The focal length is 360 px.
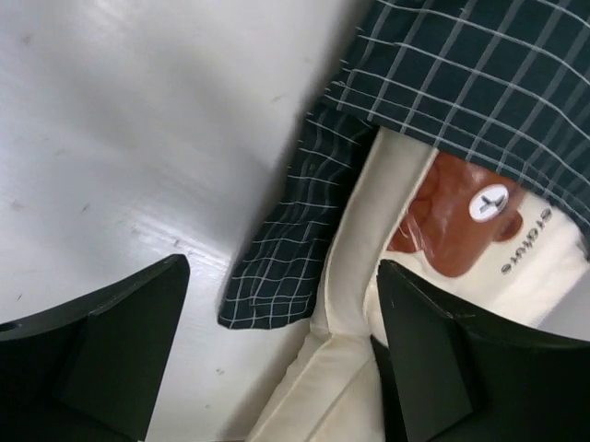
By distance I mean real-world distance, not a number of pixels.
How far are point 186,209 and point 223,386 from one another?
171 millimetres

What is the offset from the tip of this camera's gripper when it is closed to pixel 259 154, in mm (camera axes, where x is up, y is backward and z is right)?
(56, -54, -14)

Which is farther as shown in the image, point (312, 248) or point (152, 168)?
point (312, 248)

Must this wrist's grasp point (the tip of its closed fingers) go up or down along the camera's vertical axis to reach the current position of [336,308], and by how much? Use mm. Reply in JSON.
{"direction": "down", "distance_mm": 43}

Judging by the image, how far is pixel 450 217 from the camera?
8.26 inches

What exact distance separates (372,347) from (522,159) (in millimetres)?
153

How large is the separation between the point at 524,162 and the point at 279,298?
17.5cm

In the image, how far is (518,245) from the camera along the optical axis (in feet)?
0.76

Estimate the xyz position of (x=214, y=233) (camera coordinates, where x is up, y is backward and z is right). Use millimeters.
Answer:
(-5, -214, -48)

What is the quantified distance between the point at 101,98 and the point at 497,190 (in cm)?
20.5

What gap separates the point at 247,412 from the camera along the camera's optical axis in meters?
0.33

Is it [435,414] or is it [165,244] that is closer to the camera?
[435,414]

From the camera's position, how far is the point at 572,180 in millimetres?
213

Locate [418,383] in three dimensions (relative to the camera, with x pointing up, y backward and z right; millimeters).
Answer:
(-44, -99, 34)

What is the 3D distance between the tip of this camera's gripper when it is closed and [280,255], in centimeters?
9.4

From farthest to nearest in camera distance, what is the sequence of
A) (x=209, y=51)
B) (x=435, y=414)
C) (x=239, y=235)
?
(x=239, y=235) → (x=209, y=51) → (x=435, y=414)

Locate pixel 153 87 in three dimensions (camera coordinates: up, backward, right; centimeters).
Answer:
(6.1, -15.9, -6.2)

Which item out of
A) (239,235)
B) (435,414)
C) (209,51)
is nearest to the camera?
(435,414)

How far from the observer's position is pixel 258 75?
180mm

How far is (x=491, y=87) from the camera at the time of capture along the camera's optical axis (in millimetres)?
171

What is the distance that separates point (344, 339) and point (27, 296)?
19.8 centimetres

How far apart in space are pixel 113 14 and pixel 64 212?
88 mm

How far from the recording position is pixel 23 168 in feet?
0.49

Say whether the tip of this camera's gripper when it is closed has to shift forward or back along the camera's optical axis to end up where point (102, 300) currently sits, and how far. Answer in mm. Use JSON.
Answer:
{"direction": "back", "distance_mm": 56}

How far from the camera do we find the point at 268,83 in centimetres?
18.5

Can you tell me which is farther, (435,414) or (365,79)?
(365,79)

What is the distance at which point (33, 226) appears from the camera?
162mm
